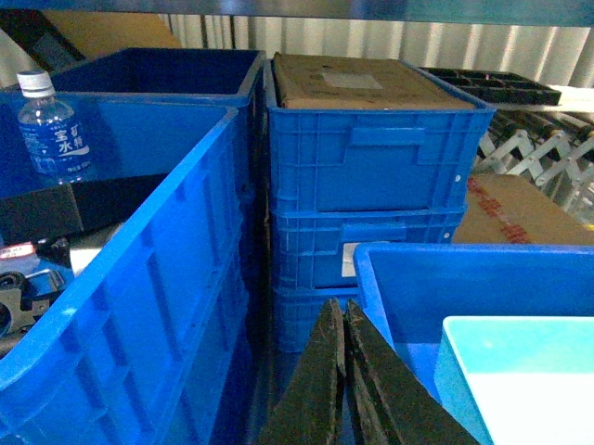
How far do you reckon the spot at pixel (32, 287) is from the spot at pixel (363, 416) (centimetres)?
It comes to 47 cm.
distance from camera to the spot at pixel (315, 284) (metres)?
The camera is 0.67 m from the spot at pixel (315, 284).
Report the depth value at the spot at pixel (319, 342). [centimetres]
Somewhere near 8 cm.
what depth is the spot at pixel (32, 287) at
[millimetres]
Approximately 426 mm.
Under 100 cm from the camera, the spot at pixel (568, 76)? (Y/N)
N
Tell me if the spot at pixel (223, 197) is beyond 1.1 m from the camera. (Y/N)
N
